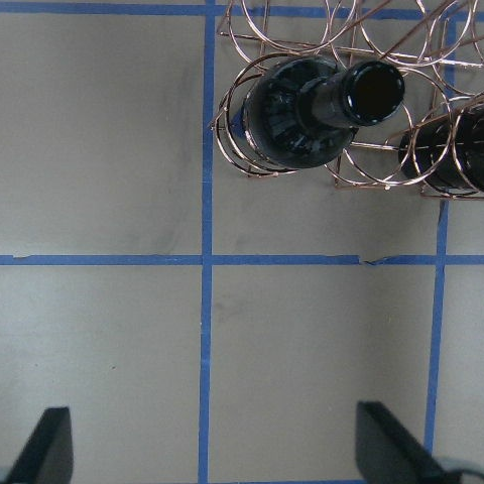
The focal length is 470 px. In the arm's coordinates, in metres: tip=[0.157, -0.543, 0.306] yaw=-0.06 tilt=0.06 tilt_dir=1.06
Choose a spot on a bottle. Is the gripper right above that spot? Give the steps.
Bottle: at (305, 110)
Spot straight below the gripper: (180, 290)
Offset right in the image ≈ 0.064 m
Offset up in the image ≈ 0.128 m
Image right, in the arm's axes = (cos(yaw), sin(yaw)) = (cos(-0.06), sin(-0.06)) = (0.998, -0.060)
Image up, in the arm's axes = (-sin(yaw), cos(yaw)) = (0.060, 0.998)
Move = offset right · image right + offset up · image up = 0.064 · (0.998, -0.060) + 0.128 · (0.060, 0.998) = (0.072, 0.124) m
Goal = tip + move = (0.157, -0.543) + (0.072, 0.124) = (0.229, -0.419) m
Distance to move = √(0.072² + 0.124²) = 0.143 m
Lined up (within 0.02 m)? 0.143 ≥ 0.02, so no
